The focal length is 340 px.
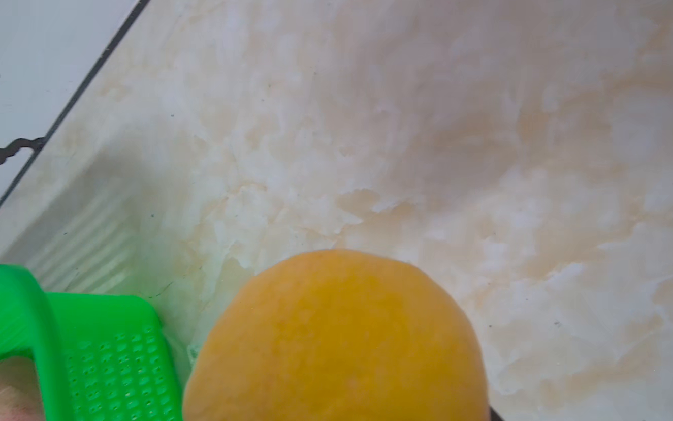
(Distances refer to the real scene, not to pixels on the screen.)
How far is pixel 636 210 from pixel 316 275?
157mm

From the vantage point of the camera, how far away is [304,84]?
0.753 feet

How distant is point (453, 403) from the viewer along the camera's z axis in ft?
0.218

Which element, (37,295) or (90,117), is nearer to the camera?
(37,295)

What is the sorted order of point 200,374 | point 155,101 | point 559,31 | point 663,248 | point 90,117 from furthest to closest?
point 90,117, point 155,101, point 559,31, point 663,248, point 200,374

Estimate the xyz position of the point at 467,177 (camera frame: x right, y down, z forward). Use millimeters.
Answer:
(69, -16, 180)

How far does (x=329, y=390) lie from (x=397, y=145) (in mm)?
155

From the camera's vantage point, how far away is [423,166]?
192 mm

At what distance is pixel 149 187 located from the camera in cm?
29.7

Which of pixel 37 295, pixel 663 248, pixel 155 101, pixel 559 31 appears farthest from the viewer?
pixel 155 101

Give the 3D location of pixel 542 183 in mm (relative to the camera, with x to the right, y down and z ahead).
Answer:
(100, -12, 165)

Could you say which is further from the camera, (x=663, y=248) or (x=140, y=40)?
(x=140, y=40)

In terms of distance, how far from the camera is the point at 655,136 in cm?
14.9

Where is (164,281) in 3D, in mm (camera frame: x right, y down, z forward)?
(-142, 55, 283)

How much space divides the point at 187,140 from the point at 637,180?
0.286 metres

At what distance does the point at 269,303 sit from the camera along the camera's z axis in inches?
2.99

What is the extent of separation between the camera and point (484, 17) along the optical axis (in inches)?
7.14

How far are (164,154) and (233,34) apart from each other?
10.7 cm

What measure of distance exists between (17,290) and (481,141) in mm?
273

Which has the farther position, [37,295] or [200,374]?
[37,295]

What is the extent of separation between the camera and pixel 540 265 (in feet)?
0.539

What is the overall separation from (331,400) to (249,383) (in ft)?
0.057

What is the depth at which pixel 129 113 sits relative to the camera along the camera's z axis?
31.4 centimetres
